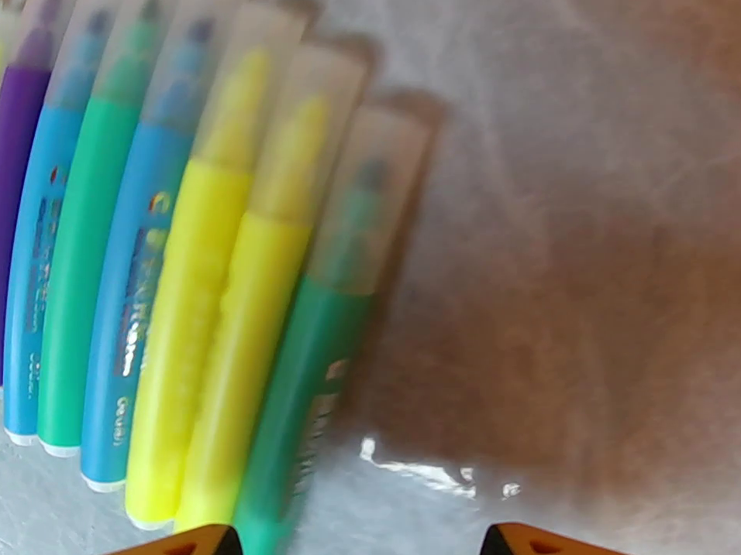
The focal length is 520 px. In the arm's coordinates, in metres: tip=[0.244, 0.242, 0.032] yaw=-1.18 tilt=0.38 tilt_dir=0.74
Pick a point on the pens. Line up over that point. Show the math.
Pens: pixel (157, 284)
Where the gripper would land: (375, 465)
Gap right in the picture ≈ -0.047 m
Gap up in the picture ≈ 0.044 m
Picture right, in the arm's axes = (cos(yaw), sin(yaw)) = (cos(-1.18), sin(-1.18)) = (0.381, -0.925)
Picture up, in the arm's axes = (-sin(yaw), cos(yaw)) = (0.925, 0.381)
Move = gap right × picture right + gap up × picture up = -0.047 × (0.381, -0.925) + 0.044 × (0.925, 0.381) = (0.023, 0.060) m
New position = tip + move = (0.244, 0.242) + (0.023, 0.060) = (0.267, 0.302) m
Length of the move = √(0.023² + 0.060²) = 0.064 m
Lined up before the move (within 0.02 m)? 0.064 ≥ 0.02, so no
